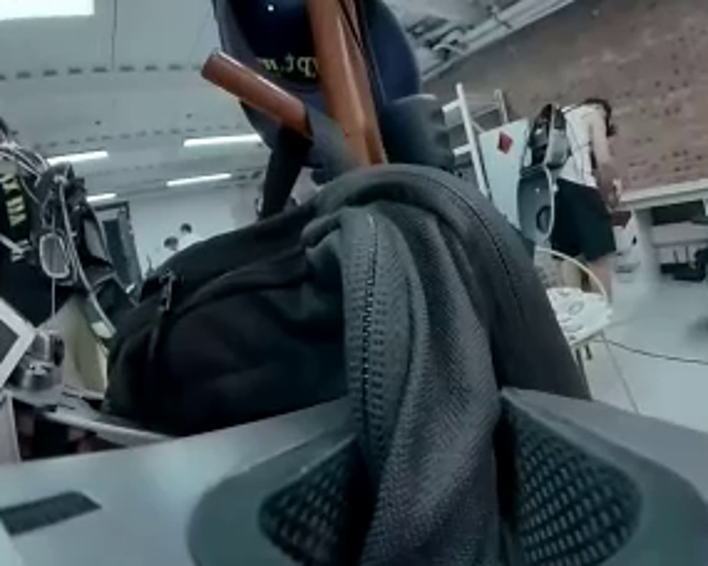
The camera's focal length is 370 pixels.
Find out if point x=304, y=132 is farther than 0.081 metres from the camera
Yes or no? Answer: Yes.
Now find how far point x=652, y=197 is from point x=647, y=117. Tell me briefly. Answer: About 0.73 metres, straight-line.
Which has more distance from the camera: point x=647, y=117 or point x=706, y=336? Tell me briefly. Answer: Point x=647, y=117 is further away.
